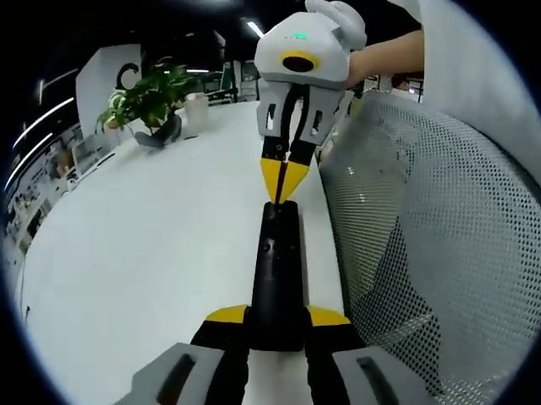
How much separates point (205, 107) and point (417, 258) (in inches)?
24.77

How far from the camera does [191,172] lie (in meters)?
0.295

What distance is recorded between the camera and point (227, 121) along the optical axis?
1.988 ft

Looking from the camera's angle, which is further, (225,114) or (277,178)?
(225,114)

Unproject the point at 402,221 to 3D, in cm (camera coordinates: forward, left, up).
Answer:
(13.9, -11.5, -0.3)

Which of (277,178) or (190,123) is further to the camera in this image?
(190,123)

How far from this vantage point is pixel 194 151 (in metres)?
0.380

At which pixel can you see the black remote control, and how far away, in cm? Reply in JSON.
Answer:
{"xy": [277, 270], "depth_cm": 12.2}

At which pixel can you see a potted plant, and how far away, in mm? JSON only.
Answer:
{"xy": [145, 105], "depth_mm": 365}

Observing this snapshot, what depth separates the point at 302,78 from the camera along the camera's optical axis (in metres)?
0.116

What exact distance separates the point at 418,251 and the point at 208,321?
0.537ft

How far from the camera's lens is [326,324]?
0.079 meters

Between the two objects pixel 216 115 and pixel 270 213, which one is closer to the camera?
pixel 270 213

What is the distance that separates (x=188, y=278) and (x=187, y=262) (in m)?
0.019

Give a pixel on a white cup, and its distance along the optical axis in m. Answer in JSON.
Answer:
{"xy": [196, 112], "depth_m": 0.445}

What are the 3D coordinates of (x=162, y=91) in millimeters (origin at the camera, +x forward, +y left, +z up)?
(367, 374, 405)

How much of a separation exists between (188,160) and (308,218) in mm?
300

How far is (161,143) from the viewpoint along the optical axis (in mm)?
417

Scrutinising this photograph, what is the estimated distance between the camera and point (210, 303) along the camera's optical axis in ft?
0.421

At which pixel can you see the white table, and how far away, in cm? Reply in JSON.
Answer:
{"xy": [144, 253], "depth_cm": 16.2}

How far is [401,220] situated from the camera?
14.1cm
